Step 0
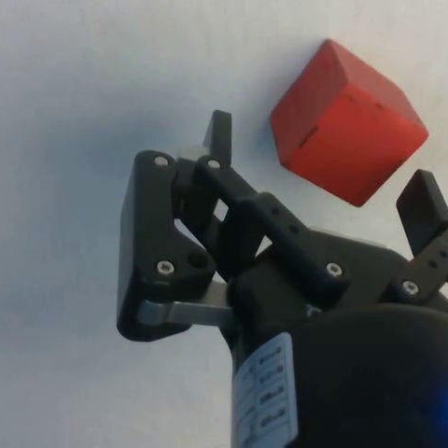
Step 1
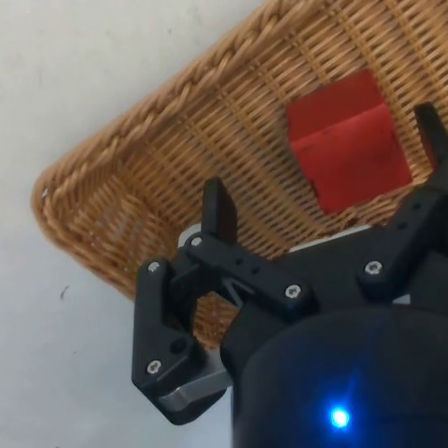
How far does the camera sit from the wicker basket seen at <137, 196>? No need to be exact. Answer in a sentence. The camera depth at the wicker basket seen at <137, 196> is 14 inches.
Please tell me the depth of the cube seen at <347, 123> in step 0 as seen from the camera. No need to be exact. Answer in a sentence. Relative to the camera, the cube seen at <347, 123> in step 0 sits at a depth of 10 inches.
